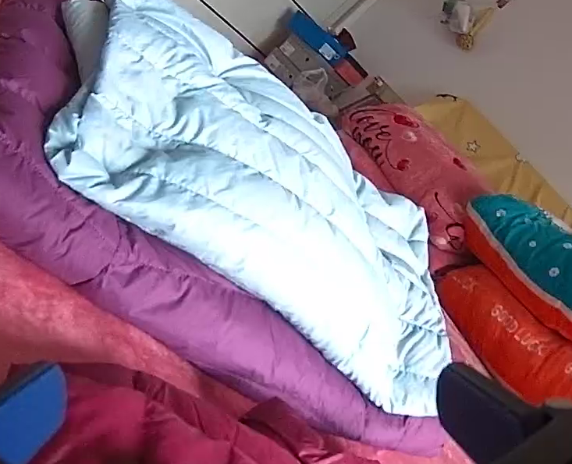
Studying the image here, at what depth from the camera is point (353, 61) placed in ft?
7.960

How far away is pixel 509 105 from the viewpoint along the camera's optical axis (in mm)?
2126

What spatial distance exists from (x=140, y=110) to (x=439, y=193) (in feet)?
4.427

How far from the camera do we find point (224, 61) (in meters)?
0.457

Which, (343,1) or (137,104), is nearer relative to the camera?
(137,104)

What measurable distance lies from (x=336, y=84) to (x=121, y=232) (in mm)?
2171

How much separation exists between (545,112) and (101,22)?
6.694 ft

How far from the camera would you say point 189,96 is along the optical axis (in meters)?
0.361

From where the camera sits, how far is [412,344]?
0.494m

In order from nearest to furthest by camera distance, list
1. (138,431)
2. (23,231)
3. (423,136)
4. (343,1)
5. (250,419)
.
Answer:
(138,431) < (23,231) < (250,419) < (423,136) < (343,1)

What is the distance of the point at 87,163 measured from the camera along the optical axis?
0.940 feet

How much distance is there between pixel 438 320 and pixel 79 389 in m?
0.405

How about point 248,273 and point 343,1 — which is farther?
point 343,1

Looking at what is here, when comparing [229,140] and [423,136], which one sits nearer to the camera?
[229,140]

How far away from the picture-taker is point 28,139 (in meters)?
0.276

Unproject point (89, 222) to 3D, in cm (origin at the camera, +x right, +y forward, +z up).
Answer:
(-10.1, 28.8, 0.5)

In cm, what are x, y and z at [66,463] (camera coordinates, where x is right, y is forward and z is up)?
(-7.2, 17.4, -7.8)

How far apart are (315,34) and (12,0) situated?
82.91 inches

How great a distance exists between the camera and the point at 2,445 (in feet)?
0.316

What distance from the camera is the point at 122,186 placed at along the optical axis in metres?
0.296

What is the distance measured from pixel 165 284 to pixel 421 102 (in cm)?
218.1

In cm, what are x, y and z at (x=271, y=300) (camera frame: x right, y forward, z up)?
(-0.9, 35.7, -4.2)

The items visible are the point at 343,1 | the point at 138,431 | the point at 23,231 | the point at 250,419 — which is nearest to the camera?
the point at 138,431
